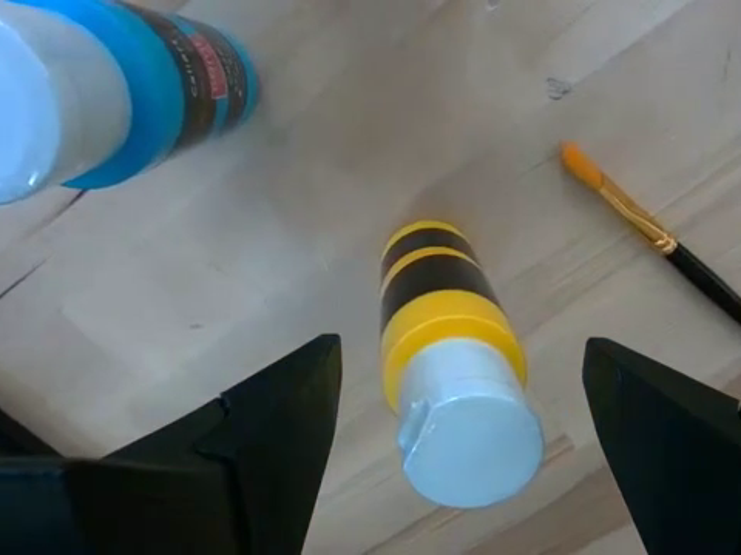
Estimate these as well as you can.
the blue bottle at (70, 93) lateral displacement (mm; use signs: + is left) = 59
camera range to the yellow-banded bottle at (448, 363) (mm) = 97
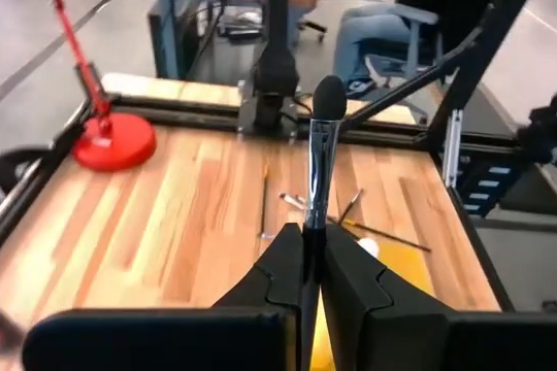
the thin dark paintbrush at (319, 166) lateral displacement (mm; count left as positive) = -1
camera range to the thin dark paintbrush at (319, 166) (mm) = 96
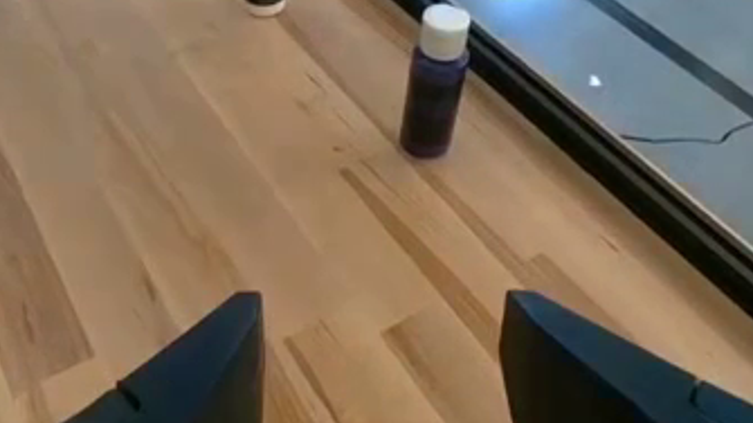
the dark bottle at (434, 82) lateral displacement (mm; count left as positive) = -54
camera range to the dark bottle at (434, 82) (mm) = 433
